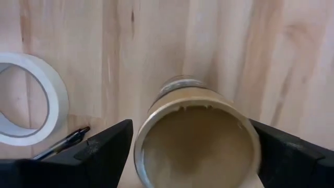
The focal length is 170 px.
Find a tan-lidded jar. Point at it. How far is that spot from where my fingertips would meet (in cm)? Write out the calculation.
Where the fingertips would meet: at (183, 125), depth ≈ 11.0 cm
Tan-lidded jar: at (195, 136), depth ≈ 8.0 cm
Forward = object depth - fingertip depth = 8.0 - 11.0 = -3.0 cm
Right of the fingertips ≈ 0.3 cm
Down from the fingertips ≈ 0.0 cm
Total distance = √(forward² + right² + down²) = √((-3.0)² + 0.3² + 0.0²) = 3.0 cm
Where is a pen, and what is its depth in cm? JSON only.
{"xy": [62, 143], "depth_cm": 19.6}
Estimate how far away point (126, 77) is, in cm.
18.3
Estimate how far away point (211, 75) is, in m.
0.180
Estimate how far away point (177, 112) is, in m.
0.076
